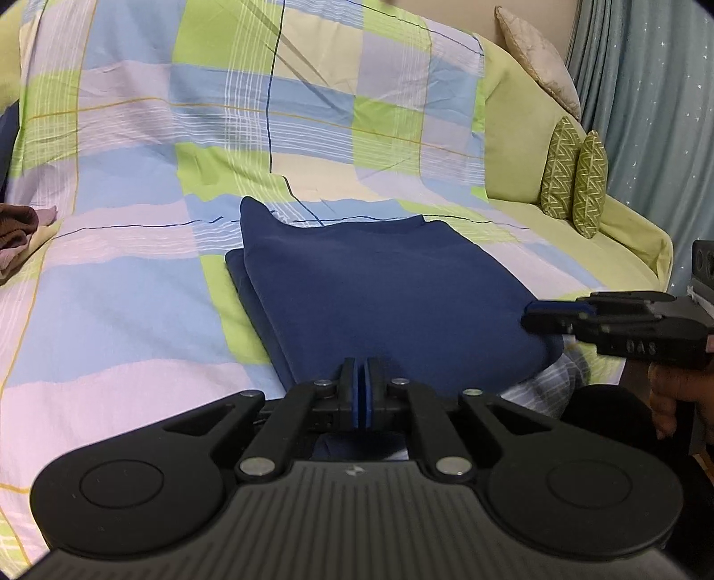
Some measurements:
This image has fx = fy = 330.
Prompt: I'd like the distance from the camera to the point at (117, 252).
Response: 28.6 cm

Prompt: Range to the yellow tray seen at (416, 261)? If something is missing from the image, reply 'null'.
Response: null

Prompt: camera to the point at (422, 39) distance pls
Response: 62.7 cm

